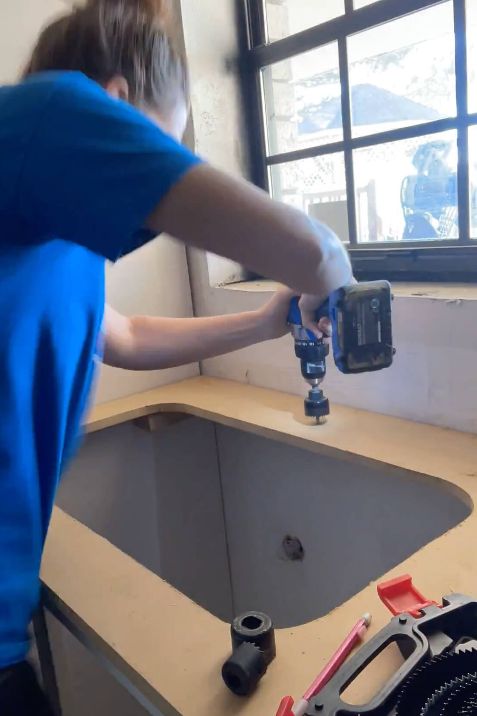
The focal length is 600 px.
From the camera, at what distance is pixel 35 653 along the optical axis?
0.90 meters

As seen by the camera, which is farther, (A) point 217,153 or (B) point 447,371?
(A) point 217,153

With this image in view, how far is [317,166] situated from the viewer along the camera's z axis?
1395 millimetres

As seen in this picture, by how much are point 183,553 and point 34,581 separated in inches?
37.8

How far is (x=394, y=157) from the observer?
48.1 inches

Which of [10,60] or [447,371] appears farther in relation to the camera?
[10,60]

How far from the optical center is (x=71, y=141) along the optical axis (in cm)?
41

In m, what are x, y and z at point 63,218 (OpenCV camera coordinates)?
(-0.13, -0.10, 0.43)

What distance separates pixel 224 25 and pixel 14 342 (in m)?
1.21

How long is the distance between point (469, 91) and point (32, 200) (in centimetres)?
93

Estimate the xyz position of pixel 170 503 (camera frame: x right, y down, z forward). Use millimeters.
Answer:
(-175, 374, 1532)

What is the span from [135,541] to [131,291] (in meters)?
0.62

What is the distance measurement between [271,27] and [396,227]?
24.1 inches

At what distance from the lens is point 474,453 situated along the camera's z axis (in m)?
0.93

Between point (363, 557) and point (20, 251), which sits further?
point (363, 557)

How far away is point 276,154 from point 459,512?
949mm

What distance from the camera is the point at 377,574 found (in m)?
1.21

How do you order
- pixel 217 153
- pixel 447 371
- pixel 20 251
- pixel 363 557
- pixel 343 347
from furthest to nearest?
1. pixel 217 153
2. pixel 363 557
3. pixel 447 371
4. pixel 343 347
5. pixel 20 251

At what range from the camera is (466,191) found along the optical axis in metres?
1.11

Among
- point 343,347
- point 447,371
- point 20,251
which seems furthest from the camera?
point 447,371

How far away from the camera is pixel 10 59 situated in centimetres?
122

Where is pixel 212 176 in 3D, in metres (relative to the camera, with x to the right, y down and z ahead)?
(-0.02, -0.13, 0.44)

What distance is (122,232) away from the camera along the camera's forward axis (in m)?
0.43
